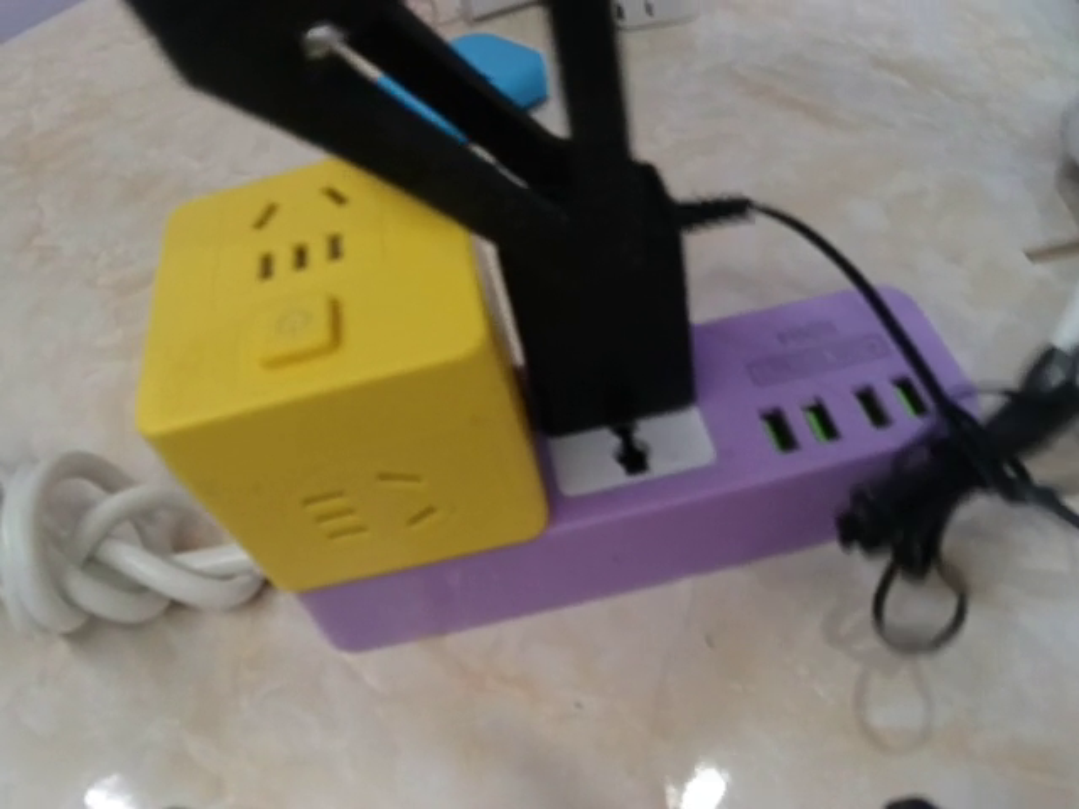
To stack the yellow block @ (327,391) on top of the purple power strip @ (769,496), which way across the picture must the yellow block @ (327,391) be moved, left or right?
right
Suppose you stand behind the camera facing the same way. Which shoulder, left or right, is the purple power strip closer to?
right
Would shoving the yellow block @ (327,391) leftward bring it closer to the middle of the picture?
no
